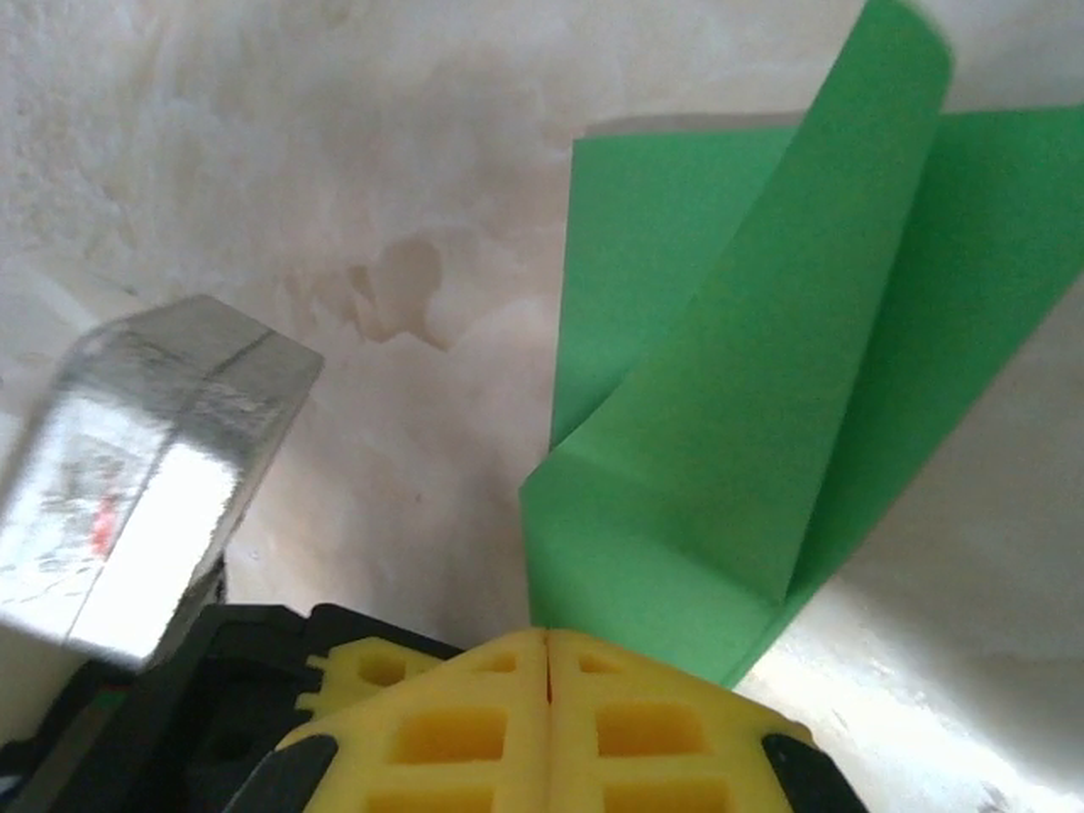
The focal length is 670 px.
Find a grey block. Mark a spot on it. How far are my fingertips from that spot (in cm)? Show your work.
Where the fingertips would meet: pixel (546, 665), depth: about 9.3 cm
Grey block: pixel (134, 492), depth: about 8.1 cm
Forward = object depth - fingertip depth = 8.1 - 9.3 = -1.2 cm
Right of the fingertips: about -5.0 cm
Down from the fingertips: about -2.6 cm
Distance = sqrt(forward^2 + right^2 + down^2) = sqrt((-1.2)^2 + (-5.0)^2 + (-2.6)^2) = 5.8 cm
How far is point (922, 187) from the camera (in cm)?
9.0
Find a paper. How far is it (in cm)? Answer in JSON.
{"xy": [746, 456], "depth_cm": 10.8}
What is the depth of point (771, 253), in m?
0.101
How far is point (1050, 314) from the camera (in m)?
0.082
